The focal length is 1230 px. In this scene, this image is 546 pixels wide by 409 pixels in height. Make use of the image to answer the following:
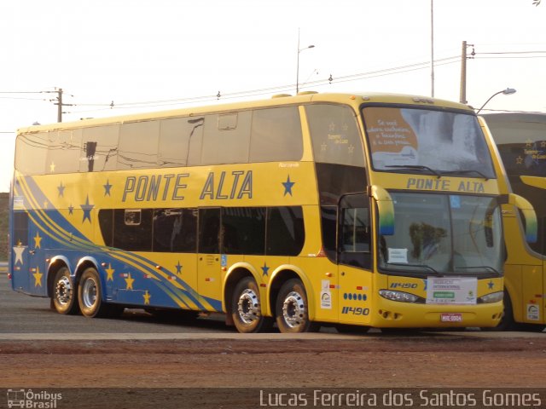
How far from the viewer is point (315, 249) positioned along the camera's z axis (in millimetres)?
19547

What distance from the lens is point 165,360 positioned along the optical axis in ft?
47.9

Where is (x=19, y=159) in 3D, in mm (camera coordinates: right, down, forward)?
(-5755, -1016, 27812)

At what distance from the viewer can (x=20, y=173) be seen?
27812 millimetres

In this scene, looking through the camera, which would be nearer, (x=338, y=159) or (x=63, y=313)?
(x=338, y=159)

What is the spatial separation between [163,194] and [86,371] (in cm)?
1035

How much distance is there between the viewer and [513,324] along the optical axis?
2220cm

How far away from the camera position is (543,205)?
2228cm

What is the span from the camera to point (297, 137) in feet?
66.0

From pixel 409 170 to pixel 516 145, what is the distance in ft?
15.6

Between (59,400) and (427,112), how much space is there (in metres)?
10.5

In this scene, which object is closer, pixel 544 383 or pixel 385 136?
pixel 544 383

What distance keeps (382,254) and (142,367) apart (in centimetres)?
581

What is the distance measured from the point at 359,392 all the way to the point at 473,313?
7.58m

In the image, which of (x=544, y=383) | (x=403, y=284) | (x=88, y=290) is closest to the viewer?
(x=544, y=383)

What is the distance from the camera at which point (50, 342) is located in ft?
52.2

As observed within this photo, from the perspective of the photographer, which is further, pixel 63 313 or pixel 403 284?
pixel 63 313

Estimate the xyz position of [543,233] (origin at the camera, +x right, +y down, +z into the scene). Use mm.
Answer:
(4876, 514, 22078)

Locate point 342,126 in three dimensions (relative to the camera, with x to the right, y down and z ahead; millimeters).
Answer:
(1095, -1229, 19312)

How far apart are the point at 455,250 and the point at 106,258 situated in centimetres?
841

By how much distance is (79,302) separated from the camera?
83.9 ft

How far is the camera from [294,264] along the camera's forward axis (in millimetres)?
19953

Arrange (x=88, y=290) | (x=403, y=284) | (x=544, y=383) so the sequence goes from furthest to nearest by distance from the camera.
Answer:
(x=88, y=290) > (x=403, y=284) > (x=544, y=383)
